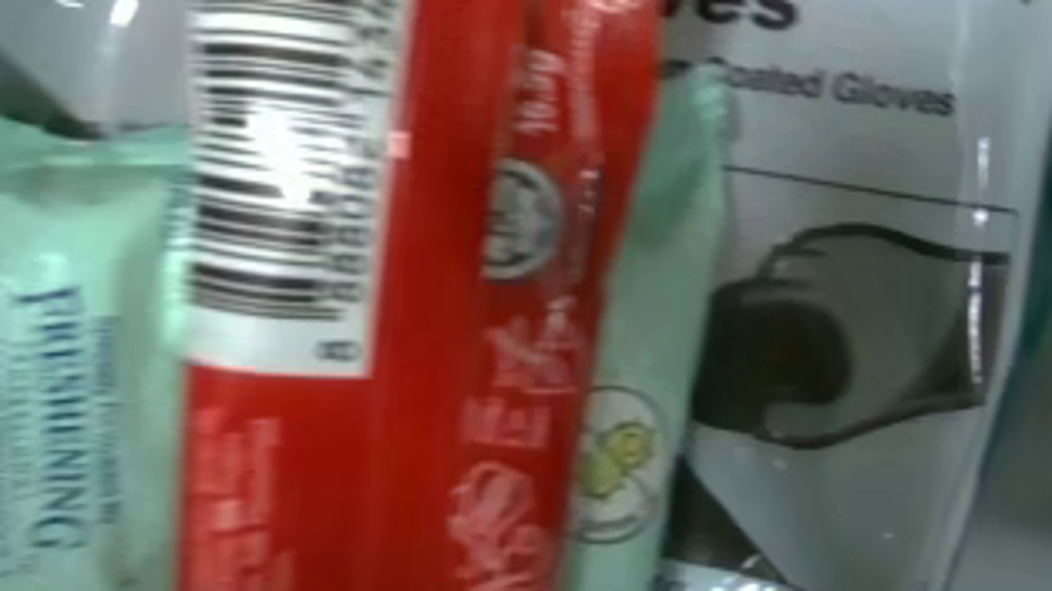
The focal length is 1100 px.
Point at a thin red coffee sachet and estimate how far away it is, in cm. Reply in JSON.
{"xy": [421, 45], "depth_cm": 7.0}
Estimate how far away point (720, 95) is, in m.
0.091
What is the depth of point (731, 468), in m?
0.103
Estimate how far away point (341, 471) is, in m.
0.075
